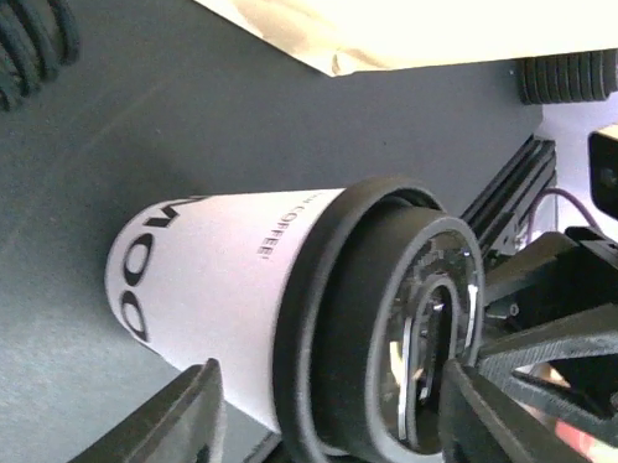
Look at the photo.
<question>Check if the point at (598,333) is closer to camera than the point at (326,253). Answer in JSON.</question>
<answer>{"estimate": false}</answer>
<question>Could you check which is nearer to the camera, the point at (216,376) or the point at (328,10)? Answer in JSON.</question>
<answer>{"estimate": "point at (216,376)"}</answer>
<question>How much farther off is the point at (426,53) than the point at (604,21)? Give it in millimeters. Roughly is fine. Answer in JSON.</question>
<answer>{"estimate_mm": 51}</answer>
